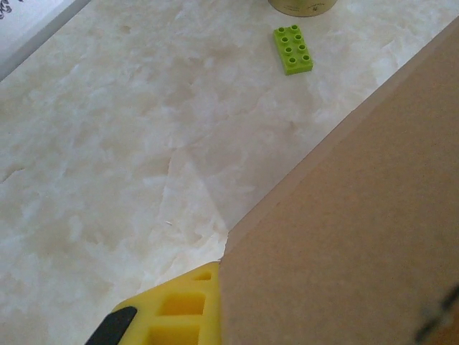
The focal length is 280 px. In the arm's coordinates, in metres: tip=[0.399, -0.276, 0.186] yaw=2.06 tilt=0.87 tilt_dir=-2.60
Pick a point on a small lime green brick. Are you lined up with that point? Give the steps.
Small lime green brick: pixel (294, 53)
Going straight down, the gripper lands at: (236, 290)
Gap right in the picture ≈ 0.070 m
Gap up in the picture ≈ 0.254 m
Picture right, in the arm's axes = (cos(yaw), sin(yaw)) = (cos(2.06), sin(2.06)) = (-0.470, 0.883)
Picture up, in the arm's axes = (-sin(yaw), cos(yaw)) = (-0.883, -0.470)
Move = gap right × picture right + gap up × picture up = 0.070 × (-0.470, 0.883) + 0.254 × (-0.883, -0.470) = (-0.257, -0.058) m
New position = tip + move = (0.399, -0.276) + (-0.257, -0.058) = (0.142, -0.334) m
Distance to move = √((-0.257)² + (-0.058)²) = 0.263 m
Lined up (within 0.02 m)? 0.263 ≥ 0.02, so no
